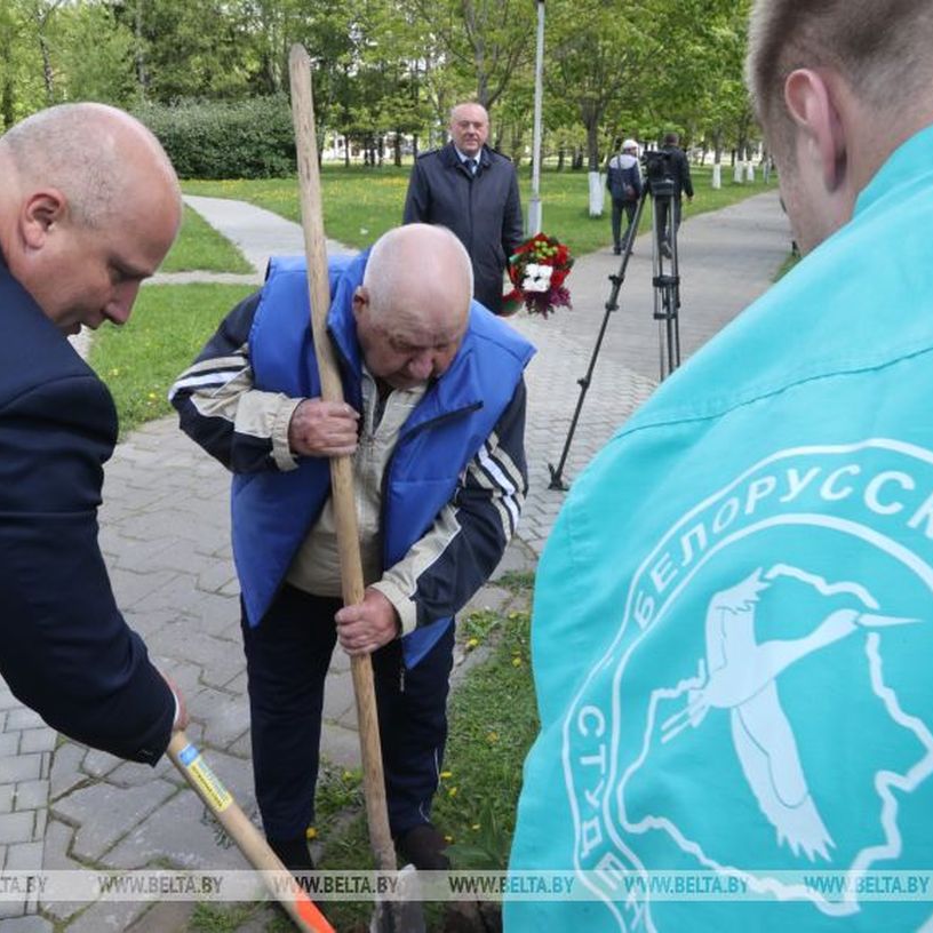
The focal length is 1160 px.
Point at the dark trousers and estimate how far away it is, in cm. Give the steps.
Position in the image: (298, 714)
Edge pixels: (240, 627), (432, 792)
Size in the image = √((432 - 240)² + (792 - 627)²) = 253 px
Real size ≈ 54.5 cm
Depth = focal length · real size / size in the image = 1160 · 54.5 / 253 = 249.9 cm
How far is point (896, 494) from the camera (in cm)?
91.1
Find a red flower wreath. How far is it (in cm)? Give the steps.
Position in the image: (537, 276)
Edge pixels: (528, 311), (551, 237)
Size in the image = √((551 - 528)² + (311 - 237)²) = 77 px
Real size ≈ 30.1 cm
Depth = focal length · real size / size in the image = 1160 · 30.1 / 77 = 453.5 cm
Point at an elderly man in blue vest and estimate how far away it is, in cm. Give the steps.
Position in the image: (406, 504)
Edge pixels: (311, 868), (379, 241)
Size in the image = √((379 - 311)² + (868 - 241)²) = 631 px
Real size ≈ 124.0 cm
Depth = focal length · real size / size in the image = 1160 · 124.0 / 631 = 228.0 cm
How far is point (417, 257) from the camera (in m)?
2.079
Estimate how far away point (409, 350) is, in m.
2.132
